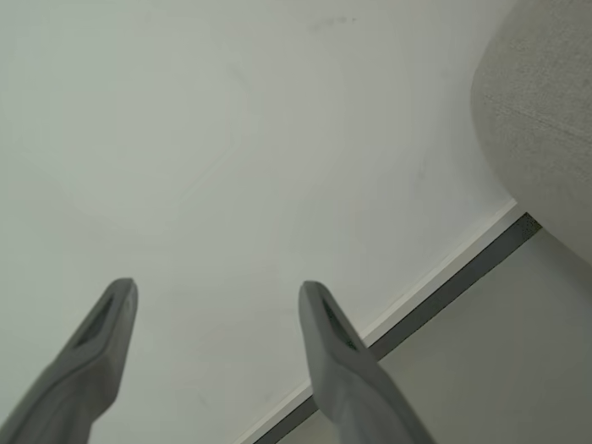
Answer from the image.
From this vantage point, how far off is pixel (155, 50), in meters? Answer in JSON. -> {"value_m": 0.484}
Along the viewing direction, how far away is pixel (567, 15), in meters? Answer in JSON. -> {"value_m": 0.319}
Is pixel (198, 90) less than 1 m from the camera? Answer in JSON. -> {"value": true}
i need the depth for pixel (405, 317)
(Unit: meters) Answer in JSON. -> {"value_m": 0.719}
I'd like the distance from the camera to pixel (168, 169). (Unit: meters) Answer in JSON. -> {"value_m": 0.550}
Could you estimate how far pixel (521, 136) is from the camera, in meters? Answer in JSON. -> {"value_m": 0.346}
